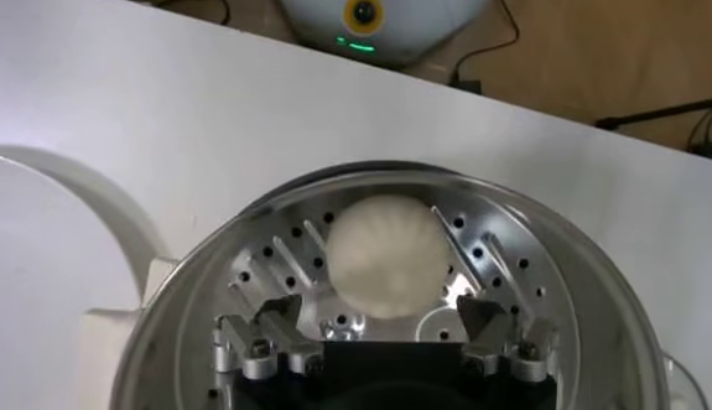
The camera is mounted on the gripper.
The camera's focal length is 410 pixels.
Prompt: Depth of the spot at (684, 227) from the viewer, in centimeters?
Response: It's 45.5 cm away.

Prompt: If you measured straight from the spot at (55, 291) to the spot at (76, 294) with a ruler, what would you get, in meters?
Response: Straight line: 0.021 m.

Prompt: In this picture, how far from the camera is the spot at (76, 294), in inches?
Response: Close to 15.5 in.

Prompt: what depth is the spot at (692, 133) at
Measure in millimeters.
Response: Close to 1234 mm.

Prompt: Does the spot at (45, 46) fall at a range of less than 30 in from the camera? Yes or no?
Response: yes

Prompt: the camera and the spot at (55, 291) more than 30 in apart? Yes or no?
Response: no

